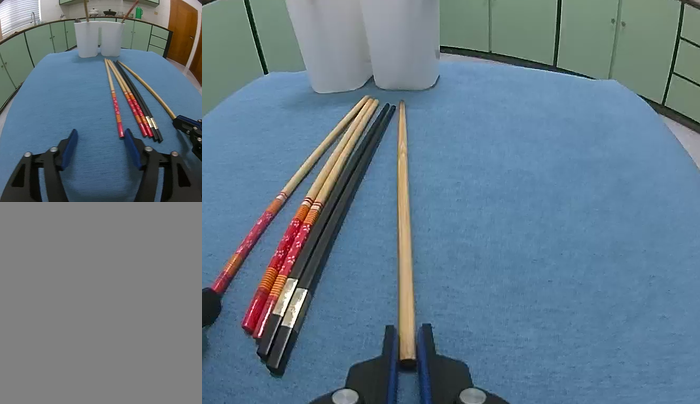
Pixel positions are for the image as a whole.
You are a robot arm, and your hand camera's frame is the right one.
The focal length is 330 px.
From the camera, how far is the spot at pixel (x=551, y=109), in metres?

Approximately 0.290 metres.

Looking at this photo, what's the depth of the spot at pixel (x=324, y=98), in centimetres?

Depth: 31.8 centimetres.

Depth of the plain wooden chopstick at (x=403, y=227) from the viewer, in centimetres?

Approximately 16.4 centimetres.

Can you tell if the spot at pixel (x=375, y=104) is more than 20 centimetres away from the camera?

Yes.

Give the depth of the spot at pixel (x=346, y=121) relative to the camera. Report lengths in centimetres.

26.2 centimetres, roughly.

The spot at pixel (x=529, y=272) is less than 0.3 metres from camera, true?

Yes.

